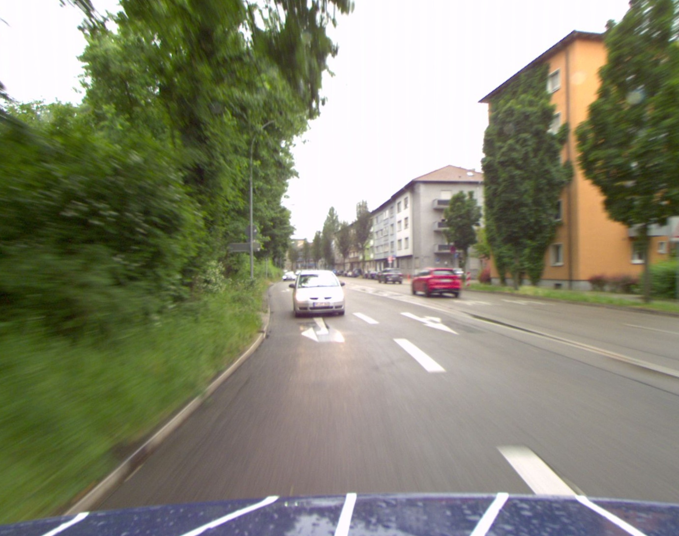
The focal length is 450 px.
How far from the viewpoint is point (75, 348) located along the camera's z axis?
18.7 feet

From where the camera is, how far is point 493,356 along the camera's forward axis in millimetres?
7895

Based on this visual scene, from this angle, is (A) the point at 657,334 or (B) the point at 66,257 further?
(A) the point at 657,334

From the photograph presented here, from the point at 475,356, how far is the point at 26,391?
21.7 feet

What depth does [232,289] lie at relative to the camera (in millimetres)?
20653

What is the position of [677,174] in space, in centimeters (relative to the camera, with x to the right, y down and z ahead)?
(1270, -349, 1639)

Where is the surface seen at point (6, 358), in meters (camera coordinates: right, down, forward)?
(-3.51, 0.96, 4.84)

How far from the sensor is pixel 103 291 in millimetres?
6186

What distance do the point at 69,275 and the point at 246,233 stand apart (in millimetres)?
15417

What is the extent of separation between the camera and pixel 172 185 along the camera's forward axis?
854 cm

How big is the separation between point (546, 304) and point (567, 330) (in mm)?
8949

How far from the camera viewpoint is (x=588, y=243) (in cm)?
2620

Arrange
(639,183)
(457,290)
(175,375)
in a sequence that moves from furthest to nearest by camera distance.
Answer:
(457,290) > (639,183) > (175,375)

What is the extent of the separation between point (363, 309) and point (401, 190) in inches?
2016

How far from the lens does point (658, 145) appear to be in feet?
45.9

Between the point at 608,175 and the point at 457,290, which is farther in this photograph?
the point at 457,290

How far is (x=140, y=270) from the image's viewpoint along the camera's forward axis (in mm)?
7626

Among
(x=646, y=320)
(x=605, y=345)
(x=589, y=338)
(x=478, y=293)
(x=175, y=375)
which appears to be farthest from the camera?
(x=478, y=293)

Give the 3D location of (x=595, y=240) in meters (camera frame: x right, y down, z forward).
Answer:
(15.40, -1.63, 26.33)

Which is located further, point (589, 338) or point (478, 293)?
point (478, 293)

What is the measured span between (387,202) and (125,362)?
72849 mm

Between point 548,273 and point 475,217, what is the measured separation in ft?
24.4

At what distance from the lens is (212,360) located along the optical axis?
7.07 m
